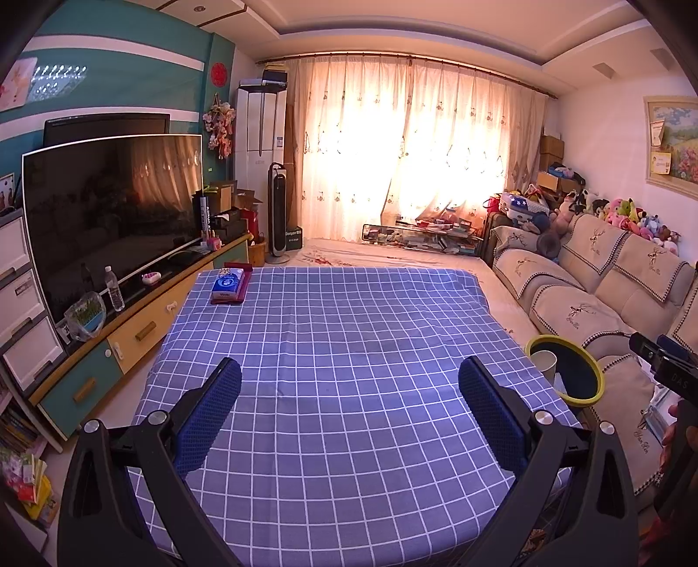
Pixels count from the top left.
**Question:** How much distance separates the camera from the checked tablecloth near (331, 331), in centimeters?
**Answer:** About 44.5 centimeters.

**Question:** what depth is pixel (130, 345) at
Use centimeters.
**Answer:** About 103.1 centimeters.

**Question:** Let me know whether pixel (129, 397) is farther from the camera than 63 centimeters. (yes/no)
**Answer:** Yes.

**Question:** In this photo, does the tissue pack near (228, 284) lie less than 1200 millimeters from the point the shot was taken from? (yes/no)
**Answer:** Yes.

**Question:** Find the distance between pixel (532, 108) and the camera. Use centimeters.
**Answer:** About 201.5 centimeters.

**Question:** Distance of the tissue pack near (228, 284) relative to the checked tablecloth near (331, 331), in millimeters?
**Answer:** About 234 millimeters.

